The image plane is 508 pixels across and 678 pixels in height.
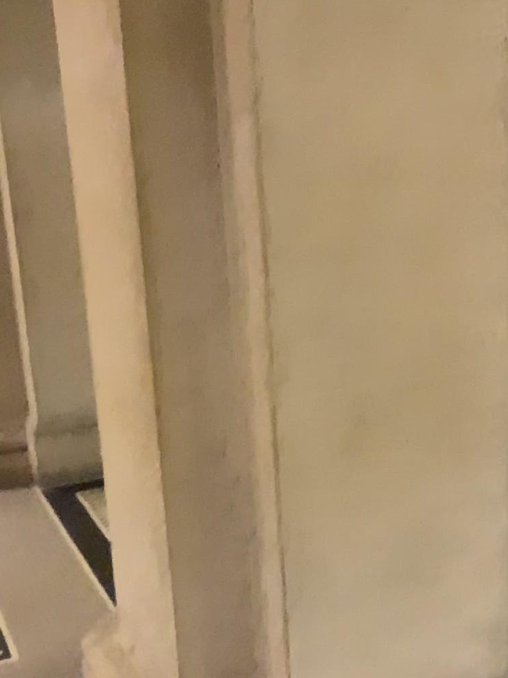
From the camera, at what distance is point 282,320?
206cm

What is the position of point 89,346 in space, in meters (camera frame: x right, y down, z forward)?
(-0.37, 0.02, 2.43)

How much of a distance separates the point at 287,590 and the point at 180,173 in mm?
855

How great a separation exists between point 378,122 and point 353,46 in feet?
0.47

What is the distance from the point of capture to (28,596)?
352cm

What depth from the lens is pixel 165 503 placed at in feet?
7.21

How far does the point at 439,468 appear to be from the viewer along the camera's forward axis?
2222 millimetres

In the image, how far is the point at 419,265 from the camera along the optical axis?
6.92 feet

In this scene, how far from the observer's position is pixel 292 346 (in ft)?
6.77

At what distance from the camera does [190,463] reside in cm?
219

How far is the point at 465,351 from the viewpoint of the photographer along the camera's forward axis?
2.19 metres

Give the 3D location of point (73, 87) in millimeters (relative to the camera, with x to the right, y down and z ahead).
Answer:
(-354, -493, 2166)

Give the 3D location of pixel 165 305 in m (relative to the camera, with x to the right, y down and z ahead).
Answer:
(-0.17, -0.06, 2.14)

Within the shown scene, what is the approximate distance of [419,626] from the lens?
2278 mm
